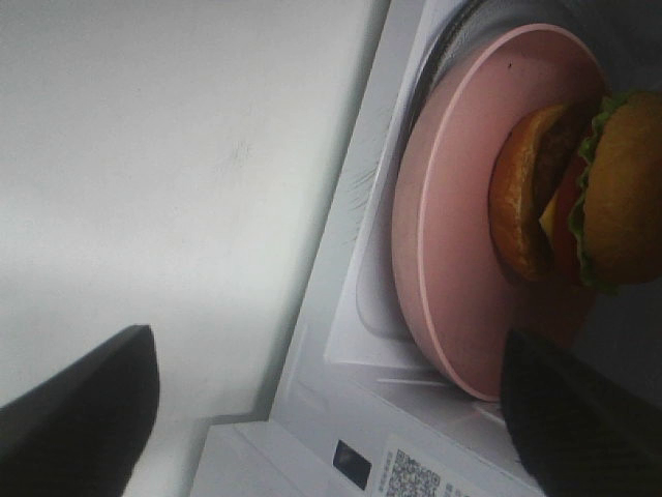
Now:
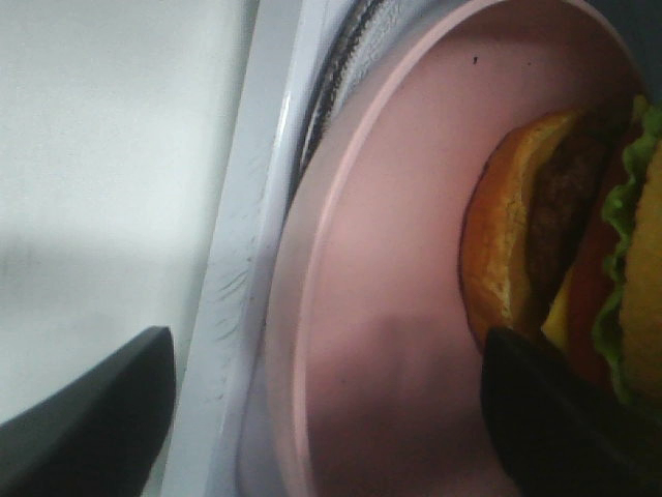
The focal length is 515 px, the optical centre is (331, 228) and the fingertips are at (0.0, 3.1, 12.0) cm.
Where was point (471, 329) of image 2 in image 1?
[491, 239]
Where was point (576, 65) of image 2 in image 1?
[569, 72]
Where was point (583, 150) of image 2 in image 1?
[570, 123]
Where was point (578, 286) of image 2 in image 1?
[562, 195]
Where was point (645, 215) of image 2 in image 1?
[601, 151]
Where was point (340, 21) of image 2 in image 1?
[442, 29]
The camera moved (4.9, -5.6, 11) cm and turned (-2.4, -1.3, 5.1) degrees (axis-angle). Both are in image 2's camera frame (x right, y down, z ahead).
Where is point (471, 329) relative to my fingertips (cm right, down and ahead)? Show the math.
Match in image 1: (491, 239)
Lens distortion: small
Without the rotation = (491, 239) rotated by (2.4, 1.3, -5.1) degrees = (503, 203)
Shift in y = 203 - 329 = -126 px
Pixels from centre = 203 - 228 = -25 px
Depth = (focal length × move down - pixels from centre × move ahead) / shift = (515 × (-5.6) - (-25) × 11) / (-126) = (-2884 - (-275)) / (-126) = -2609 / (-126) = 20.7 cm
Right of the camera = (x - centre x) × depth / focal length = (471 - 331) × 20.7 / 515 = 5.6 cm
Down from the camera = (y - centre y) × depth / focal length = (329 - 228) × 20.7 / 515 = 4.1 cm
Offset = (right, down, depth) - fingertips = (5.6, 4.1, 20.7) - (0.0, 3.1, 12.0) = (5.6, 1.0, 8.7) cm
Between the fingers? no
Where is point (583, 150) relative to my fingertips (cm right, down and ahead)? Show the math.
Match in image 1: (570, 123)
Lens distortion: small
Without the rotation = (570, 123) rotated by (2.4, 1.3, -5.1) degrees = (575, 77)
Shift in y = 77 - 150 = -73 px
Pixels from centre = 77 - 228 = -151 px
Depth = (focal length × move down - pixels from centre × move ahead) / shift = (515 × (-5.6) - (-151) × 11) / (-73) = (-2884 - (-1661)) / (-73) = -1223 / (-73) = 16.8 cm
Right of the camera = (x - centre x) × depth / focal length = (583 - 331) × 16.8 / 515 = 8.2 cm
Down from the camera = (y - centre y) × depth / focal length = (150 - 228) × 16.8 / 515 = -2.5 cm
Offset = (right, down, depth) - fingertips = (8.2, -2.5, 16.8) - (0.0, 3.1, 12.0) = (8.2, -5.6, 4.8) cm
Between the fingers? no
